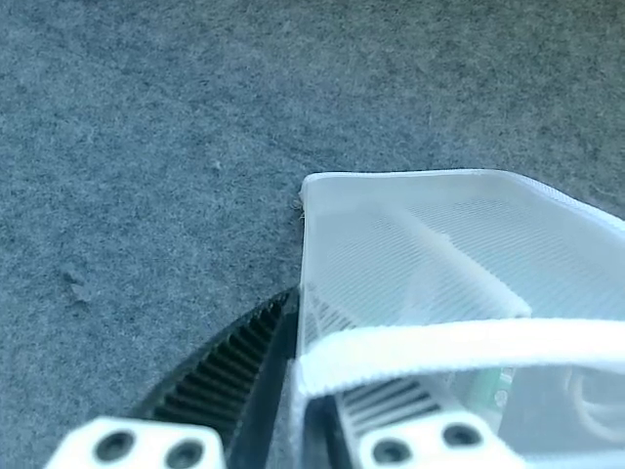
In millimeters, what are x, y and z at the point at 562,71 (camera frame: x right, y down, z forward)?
(159, -101, 280)

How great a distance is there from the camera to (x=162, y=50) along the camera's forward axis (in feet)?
0.924

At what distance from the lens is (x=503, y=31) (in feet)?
0.933

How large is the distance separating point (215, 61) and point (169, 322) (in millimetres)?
164

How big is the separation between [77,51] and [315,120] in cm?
15.9

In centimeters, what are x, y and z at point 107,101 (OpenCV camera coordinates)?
(-12.6, -8.1, 27.6)

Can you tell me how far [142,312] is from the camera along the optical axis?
0.832 ft

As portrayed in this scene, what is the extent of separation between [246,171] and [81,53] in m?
0.132

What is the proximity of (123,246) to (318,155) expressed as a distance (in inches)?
5.04

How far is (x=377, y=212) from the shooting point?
0.255 meters

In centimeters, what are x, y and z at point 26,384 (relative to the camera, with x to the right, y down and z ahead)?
(-15.9, 8.6, 24.7)

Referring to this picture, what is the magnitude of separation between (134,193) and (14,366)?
0.385 feet

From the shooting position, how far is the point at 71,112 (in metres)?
0.274

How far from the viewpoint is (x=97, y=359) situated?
0.249 meters

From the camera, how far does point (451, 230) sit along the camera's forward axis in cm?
24.9

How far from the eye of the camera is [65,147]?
271mm

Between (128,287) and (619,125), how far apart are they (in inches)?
12.35

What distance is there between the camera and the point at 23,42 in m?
0.283
